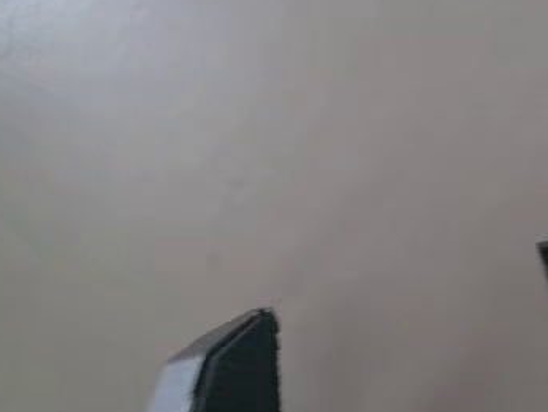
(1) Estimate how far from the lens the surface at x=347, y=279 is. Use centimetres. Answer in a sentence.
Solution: The surface at x=347, y=279 has a depth from the camera of 13.4cm.
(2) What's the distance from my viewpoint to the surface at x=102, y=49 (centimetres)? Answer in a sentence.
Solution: The distance from the camera to the surface at x=102, y=49 comes out to 19.6cm.
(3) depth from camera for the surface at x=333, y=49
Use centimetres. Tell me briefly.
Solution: The camera depth at the surface at x=333, y=49 is 16.7cm.
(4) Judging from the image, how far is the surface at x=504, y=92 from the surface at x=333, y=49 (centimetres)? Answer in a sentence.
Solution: The direct distance between the surface at x=504, y=92 and the surface at x=333, y=49 works out to 4.7cm.
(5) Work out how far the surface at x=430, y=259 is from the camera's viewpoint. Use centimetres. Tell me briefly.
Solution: The camera is separated from the surface at x=430, y=259 by 12.8cm.
